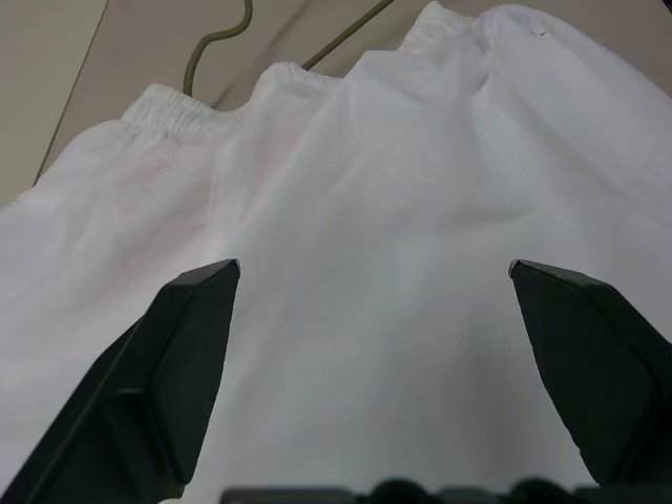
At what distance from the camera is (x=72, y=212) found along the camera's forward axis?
231 mm

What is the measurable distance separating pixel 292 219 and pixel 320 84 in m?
0.086

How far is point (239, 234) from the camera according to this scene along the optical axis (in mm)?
191

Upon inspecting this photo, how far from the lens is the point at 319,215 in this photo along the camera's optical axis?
0.189m

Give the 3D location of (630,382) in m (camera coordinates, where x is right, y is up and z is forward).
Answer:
(0.046, -0.020, 0.063)

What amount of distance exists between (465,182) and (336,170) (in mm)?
59

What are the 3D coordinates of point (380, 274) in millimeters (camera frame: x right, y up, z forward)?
(18, -8, 171)

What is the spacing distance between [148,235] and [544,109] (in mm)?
200

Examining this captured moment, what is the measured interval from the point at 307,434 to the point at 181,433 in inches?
3.53

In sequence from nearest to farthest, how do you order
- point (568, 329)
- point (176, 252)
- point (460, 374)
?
point (568, 329)
point (460, 374)
point (176, 252)

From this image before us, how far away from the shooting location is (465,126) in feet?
0.632

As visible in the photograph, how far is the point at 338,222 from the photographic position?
0.609 feet

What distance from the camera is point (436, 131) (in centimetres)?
19.4

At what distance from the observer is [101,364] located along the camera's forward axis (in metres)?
0.063

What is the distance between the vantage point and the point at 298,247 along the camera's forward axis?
0.184 meters

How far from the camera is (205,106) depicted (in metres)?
0.252

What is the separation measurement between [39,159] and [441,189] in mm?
284

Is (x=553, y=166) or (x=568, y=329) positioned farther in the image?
(x=553, y=166)

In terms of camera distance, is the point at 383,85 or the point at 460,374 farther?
the point at 383,85

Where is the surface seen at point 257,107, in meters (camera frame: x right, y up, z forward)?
(-0.043, 0.080, 0.224)

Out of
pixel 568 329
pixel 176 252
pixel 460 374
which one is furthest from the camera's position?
pixel 176 252

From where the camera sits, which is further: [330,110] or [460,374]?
[330,110]

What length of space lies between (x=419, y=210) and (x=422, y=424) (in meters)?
0.087
